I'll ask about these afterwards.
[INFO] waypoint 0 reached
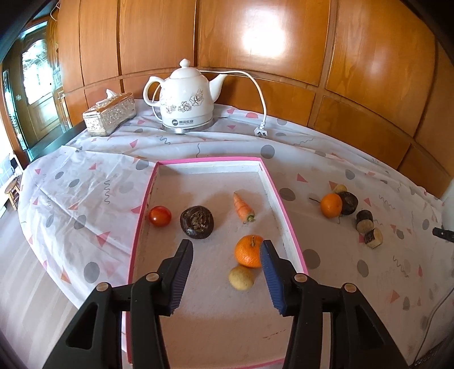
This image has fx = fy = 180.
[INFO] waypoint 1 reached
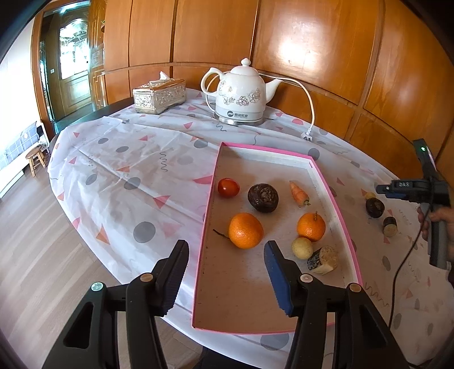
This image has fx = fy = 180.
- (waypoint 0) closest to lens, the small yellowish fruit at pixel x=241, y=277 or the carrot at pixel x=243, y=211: The small yellowish fruit
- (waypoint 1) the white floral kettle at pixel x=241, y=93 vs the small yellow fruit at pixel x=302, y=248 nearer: The small yellow fruit
